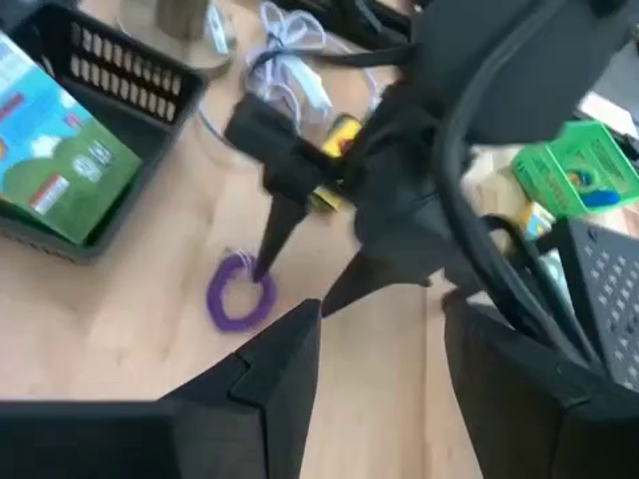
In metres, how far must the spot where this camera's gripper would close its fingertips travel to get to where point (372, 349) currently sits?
0.223

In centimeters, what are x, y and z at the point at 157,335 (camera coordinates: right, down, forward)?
(-9.8, 5.9, 27.1)

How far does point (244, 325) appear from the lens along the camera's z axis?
0.292 metres

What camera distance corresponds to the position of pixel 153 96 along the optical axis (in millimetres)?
323

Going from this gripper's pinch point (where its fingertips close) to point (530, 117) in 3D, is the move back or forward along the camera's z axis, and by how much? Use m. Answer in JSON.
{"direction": "forward", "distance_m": 0.040}

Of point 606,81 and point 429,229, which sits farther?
point 606,81

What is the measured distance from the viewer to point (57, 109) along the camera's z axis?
0.253m

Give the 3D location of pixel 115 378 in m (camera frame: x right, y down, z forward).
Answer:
(-0.115, 0.079, 0.252)

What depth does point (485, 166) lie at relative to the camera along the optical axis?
1.568ft

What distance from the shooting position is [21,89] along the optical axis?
9.46 inches

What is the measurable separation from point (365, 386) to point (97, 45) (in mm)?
299

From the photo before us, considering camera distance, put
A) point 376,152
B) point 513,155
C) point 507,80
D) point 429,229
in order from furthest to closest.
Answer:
point 513,155, point 376,152, point 429,229, point 507,80

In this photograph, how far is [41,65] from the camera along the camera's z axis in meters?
0.301

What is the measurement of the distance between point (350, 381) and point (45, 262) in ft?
0.678

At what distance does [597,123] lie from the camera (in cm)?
50.7

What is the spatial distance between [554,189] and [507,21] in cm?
36.7

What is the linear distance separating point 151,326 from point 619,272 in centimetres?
29.4

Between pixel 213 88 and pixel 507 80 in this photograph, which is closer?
pixel 507 80

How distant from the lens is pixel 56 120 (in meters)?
0.253

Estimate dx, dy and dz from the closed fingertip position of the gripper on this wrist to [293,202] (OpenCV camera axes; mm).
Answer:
(-32, -39, 127)

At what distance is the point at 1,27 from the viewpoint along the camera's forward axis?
26.6cm

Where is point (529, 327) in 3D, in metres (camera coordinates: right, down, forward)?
(0.042, 0.018, 0.083)

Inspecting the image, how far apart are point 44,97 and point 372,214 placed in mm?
193

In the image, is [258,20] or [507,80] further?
[258,20]

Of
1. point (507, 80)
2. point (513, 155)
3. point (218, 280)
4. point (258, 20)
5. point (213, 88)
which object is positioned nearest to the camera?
point (507, 80)

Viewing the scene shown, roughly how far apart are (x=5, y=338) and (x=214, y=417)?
253 millimetres

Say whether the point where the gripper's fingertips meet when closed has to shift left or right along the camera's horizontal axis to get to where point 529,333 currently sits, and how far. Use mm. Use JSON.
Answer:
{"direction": "right", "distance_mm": 23}
